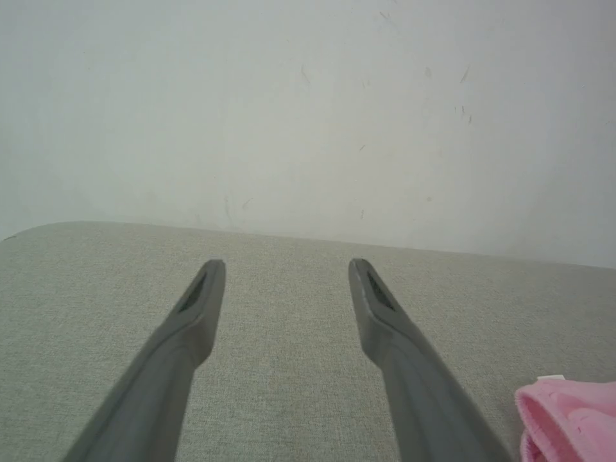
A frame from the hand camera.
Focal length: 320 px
How far is the spot at pixel (275, 412) from where the picture was taken? I need it in mm.

215

Guess how far the spot at pixel (588, 182) is from the lens. I need it in mm.

628

Let me know the depth of the spot at pixel (464, 119). I need it in mm.

554

